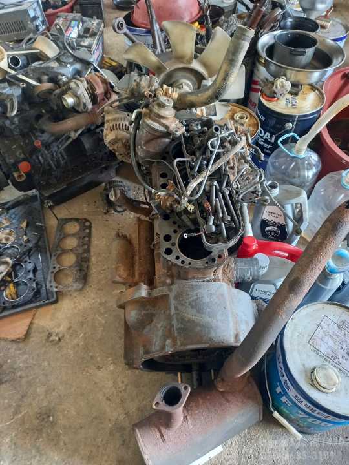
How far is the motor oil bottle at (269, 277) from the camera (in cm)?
121.9
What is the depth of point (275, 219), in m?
1.36
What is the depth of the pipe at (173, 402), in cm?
98.4
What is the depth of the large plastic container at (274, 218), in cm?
141.6
